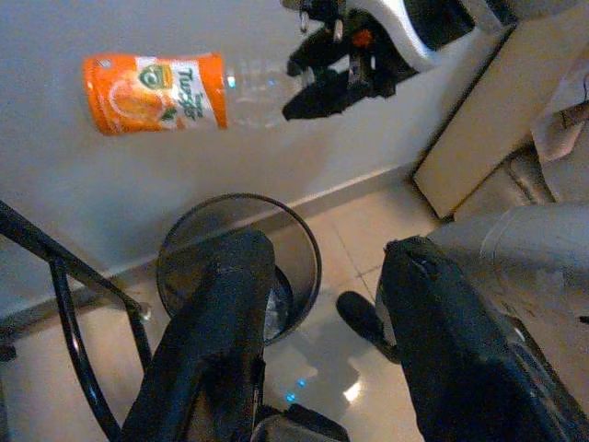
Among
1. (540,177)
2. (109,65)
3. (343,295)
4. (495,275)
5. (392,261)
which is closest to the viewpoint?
(392,261)

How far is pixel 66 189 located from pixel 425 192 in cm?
78.9

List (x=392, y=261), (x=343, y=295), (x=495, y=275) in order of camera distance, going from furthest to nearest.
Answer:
(x=343, y=295) > (x=495, y=275) > (x=392, y=261)

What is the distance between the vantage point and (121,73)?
25.2 centimetres

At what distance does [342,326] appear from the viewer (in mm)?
839

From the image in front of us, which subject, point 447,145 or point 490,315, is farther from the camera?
point 447,145

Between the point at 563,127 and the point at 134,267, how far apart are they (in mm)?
785

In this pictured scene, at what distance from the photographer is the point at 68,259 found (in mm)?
459

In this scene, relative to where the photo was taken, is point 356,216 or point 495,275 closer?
point 495,275

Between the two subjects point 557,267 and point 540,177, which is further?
point 540,177

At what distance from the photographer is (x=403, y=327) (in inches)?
3.45

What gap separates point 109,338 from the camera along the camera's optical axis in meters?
0.73

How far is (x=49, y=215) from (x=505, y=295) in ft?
1.76

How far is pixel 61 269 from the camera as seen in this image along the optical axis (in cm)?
43.2

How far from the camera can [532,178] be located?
701 millimetres

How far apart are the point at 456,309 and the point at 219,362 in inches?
1.68

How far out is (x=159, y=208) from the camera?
59.2 cm

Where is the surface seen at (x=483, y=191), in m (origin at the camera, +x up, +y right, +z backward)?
(0.063, 0.395, -0.794)

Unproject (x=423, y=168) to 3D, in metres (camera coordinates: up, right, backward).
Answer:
(0.128, 0.311, -0.924)

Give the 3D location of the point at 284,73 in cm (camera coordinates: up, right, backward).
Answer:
(11.2, -1.0, -28.4)

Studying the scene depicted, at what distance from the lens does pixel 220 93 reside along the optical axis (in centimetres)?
26.0

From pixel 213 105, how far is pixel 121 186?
301mm

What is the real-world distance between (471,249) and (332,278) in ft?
1.78
